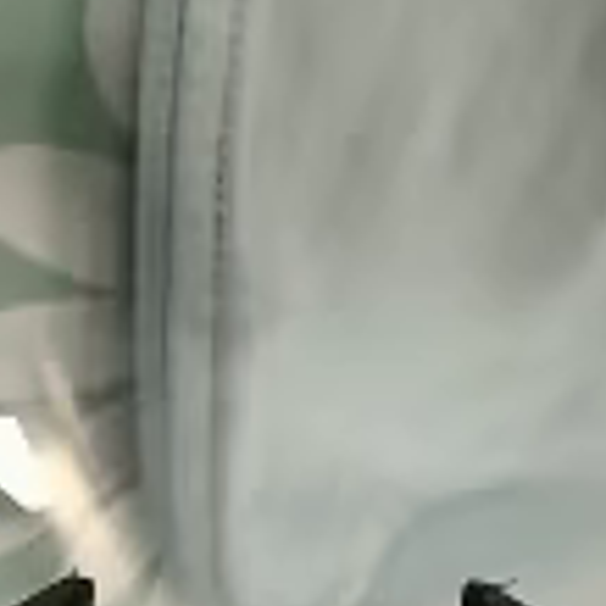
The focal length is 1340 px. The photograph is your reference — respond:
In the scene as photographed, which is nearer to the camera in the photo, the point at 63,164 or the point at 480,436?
the point at 63,164

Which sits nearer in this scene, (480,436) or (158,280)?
(158,280)

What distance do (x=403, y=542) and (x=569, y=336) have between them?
4.8 centimetres

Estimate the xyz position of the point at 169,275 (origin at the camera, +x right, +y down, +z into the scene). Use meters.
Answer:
(-0.018, -0.004, 0.176)

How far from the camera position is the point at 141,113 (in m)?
0.16

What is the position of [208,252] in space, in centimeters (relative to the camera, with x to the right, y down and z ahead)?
(-1.3, -0.7, 17.9)

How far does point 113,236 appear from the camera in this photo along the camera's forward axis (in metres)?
0.17

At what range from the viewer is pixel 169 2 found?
156 millimetres

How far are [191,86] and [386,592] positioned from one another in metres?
0.12

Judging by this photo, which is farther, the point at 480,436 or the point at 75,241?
the point at 480,436

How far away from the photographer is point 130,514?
19.5 cm

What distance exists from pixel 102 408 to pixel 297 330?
0.105ft

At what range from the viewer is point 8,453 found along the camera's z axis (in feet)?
0.57

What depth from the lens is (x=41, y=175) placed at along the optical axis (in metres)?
0.16

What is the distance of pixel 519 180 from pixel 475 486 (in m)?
0.06

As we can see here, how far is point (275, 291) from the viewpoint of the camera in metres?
0.19

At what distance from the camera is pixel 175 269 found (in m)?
0.18

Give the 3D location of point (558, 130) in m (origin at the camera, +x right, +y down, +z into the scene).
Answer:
(0.040, -0.027, 0.212)

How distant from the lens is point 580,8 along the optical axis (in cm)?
20.2

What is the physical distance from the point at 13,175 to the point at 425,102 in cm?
6.3

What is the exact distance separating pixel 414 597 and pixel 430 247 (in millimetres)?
81
